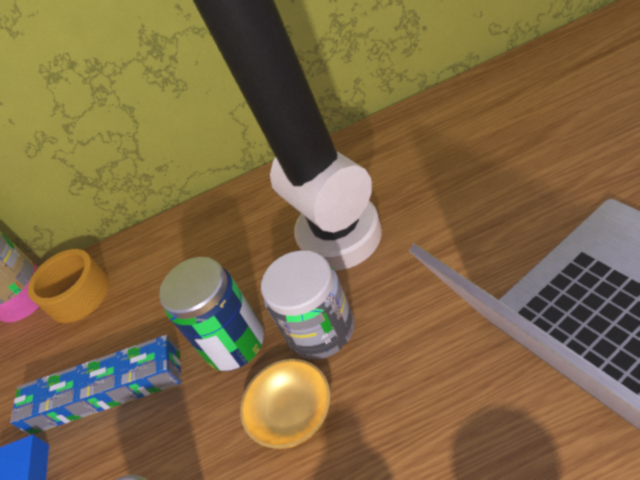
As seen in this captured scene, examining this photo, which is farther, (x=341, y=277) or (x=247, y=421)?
(x=341, y=277)

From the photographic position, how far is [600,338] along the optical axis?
0.542m

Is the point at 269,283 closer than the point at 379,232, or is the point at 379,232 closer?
the point at 269,283

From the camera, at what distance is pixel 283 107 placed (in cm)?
53.9

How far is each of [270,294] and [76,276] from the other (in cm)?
40.0

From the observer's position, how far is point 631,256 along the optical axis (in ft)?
1.937

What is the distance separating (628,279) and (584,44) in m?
0.457

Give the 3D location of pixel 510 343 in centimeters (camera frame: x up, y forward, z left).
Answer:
(-10.7, 57.6, -19.6)

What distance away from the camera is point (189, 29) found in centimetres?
71.7

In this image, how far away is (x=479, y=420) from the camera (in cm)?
53.4

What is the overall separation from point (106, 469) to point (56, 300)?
0.241 metres

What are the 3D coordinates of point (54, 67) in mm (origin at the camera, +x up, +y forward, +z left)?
(213, 691, 328)

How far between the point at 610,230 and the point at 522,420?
9.53 inches

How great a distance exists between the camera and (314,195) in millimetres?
607

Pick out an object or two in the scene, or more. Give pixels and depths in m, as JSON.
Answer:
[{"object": "jar", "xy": [308, 304], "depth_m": 0.552}, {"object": "box", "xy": [97, 385], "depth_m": 0.637}]

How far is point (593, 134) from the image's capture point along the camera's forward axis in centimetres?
73.5

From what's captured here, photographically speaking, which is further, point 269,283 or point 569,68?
point 569,68

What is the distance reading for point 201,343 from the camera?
23.53 inches
